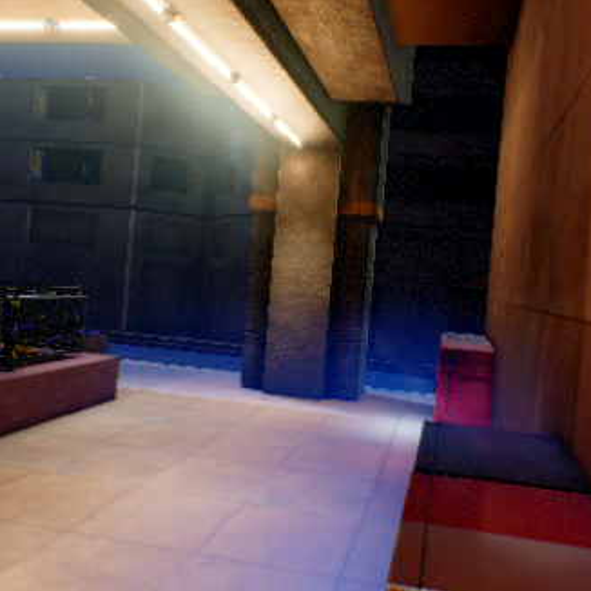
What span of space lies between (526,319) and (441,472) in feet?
10.0

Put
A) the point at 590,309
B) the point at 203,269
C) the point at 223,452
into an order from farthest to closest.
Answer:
the point at 203,269, the point at 223,452, the point at 590,309

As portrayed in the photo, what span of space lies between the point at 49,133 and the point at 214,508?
26.5m

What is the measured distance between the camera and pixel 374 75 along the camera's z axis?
35.1 ft

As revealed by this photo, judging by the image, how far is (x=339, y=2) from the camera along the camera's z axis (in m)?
8.05

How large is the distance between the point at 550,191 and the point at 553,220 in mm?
410

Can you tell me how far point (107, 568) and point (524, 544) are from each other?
487cm

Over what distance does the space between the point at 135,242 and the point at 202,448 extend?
20074mm

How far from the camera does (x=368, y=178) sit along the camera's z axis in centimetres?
1413

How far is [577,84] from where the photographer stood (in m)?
3.77

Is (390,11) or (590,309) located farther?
(390,11)

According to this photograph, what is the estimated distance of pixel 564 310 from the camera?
11.8 ft

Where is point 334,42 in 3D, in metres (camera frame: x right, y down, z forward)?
(0.67, -4.15, 9.43)

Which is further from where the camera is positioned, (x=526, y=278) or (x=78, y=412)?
(x=78, y=412)

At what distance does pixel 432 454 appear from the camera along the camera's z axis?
307cm

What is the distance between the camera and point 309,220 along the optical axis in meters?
14.2

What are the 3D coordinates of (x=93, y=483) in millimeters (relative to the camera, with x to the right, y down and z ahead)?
(-2622, 2467, 7966)

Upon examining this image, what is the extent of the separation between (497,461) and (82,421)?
9.46 meters

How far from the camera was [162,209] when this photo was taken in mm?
28725

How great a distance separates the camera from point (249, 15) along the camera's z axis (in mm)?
7584

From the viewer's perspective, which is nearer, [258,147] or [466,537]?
[466,537]

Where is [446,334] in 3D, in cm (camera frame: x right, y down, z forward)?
(308, 78, 1144)

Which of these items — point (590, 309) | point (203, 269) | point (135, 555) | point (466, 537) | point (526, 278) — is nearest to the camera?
point (466, 537)
